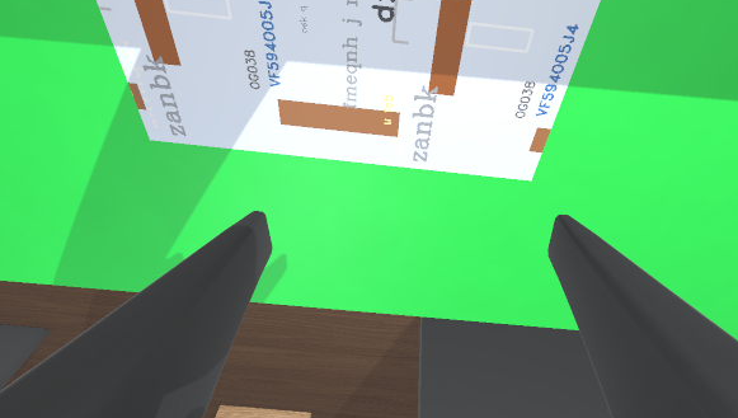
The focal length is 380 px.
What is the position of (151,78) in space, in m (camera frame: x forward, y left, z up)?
(0.268, 0.147, 0.091)

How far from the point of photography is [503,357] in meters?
1.387

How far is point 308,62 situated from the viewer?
0.243 meters

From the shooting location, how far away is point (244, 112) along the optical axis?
27.6cm

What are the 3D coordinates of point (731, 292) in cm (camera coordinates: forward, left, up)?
(34.0, -35.3, -8.1)

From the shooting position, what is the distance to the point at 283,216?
13.60 inches

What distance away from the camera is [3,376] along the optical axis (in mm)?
1831

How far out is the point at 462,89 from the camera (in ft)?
0.786

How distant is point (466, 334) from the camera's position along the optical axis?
1.454 m

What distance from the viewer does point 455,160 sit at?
0.916 ft

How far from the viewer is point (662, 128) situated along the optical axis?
0.779ft

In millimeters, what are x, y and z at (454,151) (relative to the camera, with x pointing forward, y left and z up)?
(274, -65, 44)
